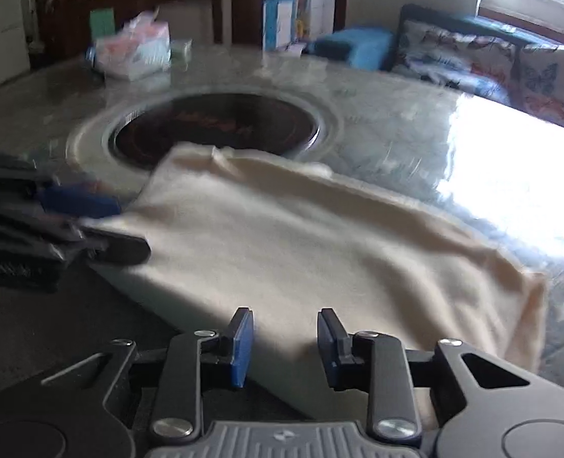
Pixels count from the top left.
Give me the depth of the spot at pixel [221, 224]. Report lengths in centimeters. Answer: 23.5 centimeters
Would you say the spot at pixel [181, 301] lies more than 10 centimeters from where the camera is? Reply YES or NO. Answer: YES
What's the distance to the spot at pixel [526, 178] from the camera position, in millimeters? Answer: 345 millimeters
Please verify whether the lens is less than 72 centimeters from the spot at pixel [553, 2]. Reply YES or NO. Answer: NO
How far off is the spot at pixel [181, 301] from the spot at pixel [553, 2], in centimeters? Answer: 284.7 centimeters
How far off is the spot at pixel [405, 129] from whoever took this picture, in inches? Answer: 16.6 inches
